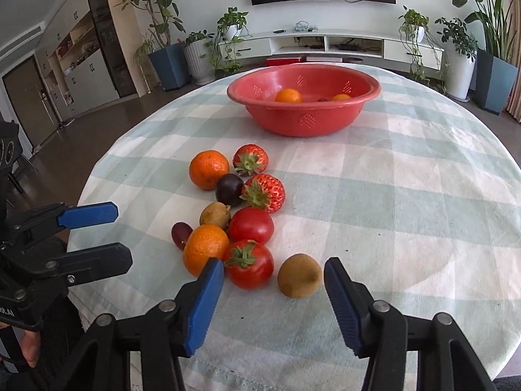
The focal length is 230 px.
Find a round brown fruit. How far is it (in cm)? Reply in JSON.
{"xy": [301, 274], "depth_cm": 12.9}
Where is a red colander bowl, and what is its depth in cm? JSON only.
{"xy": [311, 117], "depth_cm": 22.0}
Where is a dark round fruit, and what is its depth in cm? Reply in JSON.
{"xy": [181, 230], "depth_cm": 17.2}
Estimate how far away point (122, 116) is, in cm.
213.9
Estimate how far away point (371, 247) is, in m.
0.156
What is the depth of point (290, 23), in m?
1.707
